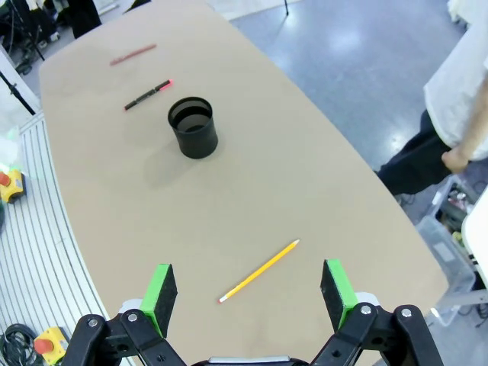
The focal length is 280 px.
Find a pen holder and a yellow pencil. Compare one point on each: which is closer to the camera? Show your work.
Pen holder: at (191, 116), depth ≈ 53.5 cm
Yellow pencil: at (290, 245), depth ≈ 48.4 cm
Depths: 48.4 < 53.5
Answer: yellow pencil
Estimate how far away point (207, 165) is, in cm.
55.1
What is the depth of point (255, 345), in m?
0.426
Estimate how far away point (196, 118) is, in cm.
54.4
